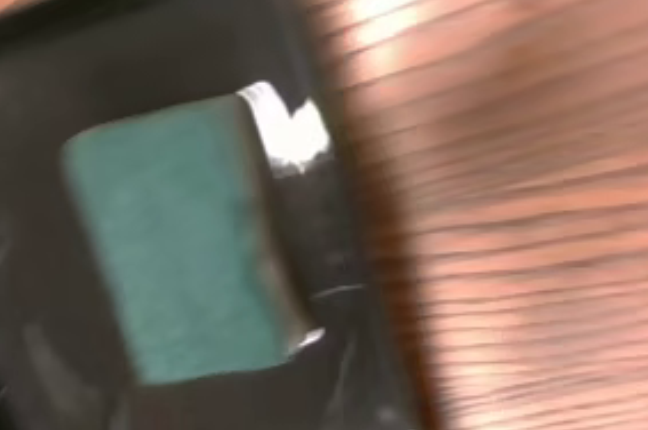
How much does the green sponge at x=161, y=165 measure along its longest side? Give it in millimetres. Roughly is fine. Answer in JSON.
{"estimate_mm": 90}
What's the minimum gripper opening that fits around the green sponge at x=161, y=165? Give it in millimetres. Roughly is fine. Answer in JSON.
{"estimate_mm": 58}
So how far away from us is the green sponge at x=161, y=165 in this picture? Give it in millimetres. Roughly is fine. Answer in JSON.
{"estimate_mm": 233}
